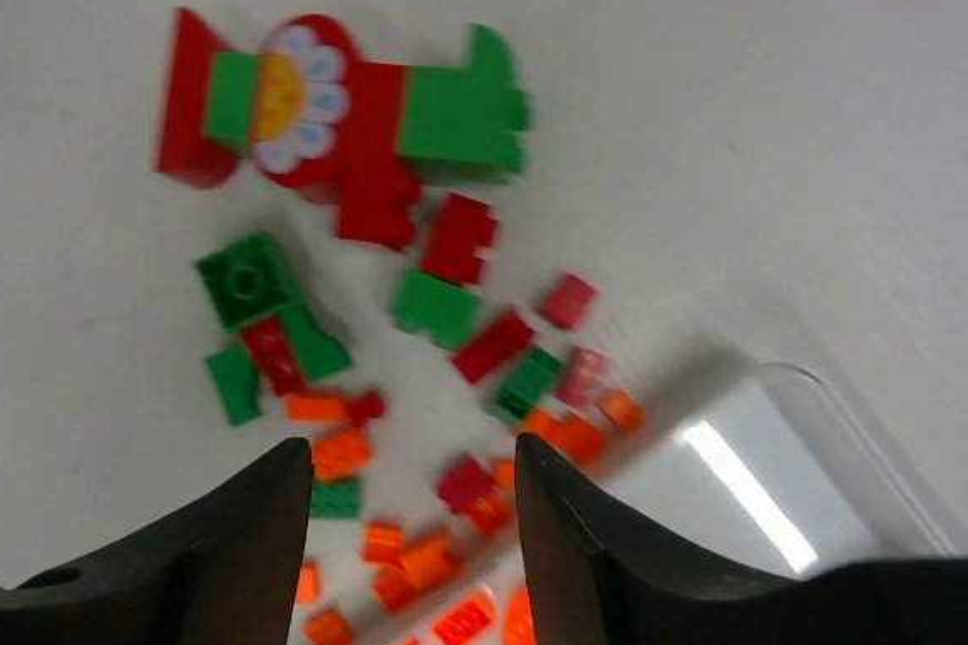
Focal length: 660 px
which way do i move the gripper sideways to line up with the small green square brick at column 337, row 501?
left
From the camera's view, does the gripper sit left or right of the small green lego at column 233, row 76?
right
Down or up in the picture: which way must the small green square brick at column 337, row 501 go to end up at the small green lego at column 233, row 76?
up
